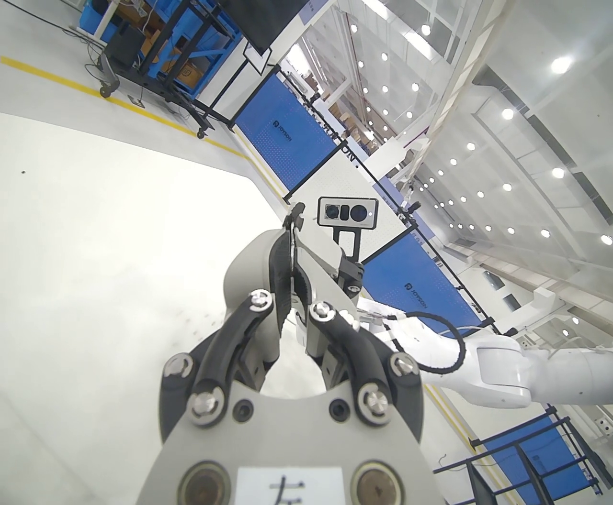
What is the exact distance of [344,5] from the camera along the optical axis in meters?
3.935

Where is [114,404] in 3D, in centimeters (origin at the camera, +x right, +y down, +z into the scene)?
(-15.1, 12.5, 17.6)

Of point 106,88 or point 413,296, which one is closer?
point 106,88

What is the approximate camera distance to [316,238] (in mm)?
156

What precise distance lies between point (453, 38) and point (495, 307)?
201.15 inches

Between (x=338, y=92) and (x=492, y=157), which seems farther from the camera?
(x=338, y=92)

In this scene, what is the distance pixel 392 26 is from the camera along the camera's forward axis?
139.63 inches

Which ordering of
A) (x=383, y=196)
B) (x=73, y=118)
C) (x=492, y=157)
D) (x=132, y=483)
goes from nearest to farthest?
(x=132, y=483)
(x=73, y=118)
(x=383, y=196)
(x=492, y=157)

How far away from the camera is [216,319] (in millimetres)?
311

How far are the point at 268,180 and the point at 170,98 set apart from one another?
1.539m

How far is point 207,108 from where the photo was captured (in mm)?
2740

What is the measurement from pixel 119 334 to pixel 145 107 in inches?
96.10

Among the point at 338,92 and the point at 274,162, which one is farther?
the point at 338,92

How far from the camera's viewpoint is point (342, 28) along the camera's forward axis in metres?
4.321

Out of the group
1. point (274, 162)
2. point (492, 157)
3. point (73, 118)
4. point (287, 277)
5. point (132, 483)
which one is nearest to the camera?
point (287, 277)

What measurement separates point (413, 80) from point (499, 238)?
4220 mm

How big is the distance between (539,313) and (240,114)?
19.647 feet

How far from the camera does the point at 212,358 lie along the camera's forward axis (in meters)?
0.068

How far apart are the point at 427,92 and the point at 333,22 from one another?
7.625 ft

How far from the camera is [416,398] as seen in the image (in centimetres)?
6.6

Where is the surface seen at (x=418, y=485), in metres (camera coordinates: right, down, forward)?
(0.028, 0.053, 0.047)

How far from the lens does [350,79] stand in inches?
210.25

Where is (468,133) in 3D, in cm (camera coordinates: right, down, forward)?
(340.3, -238.3, 435.3)
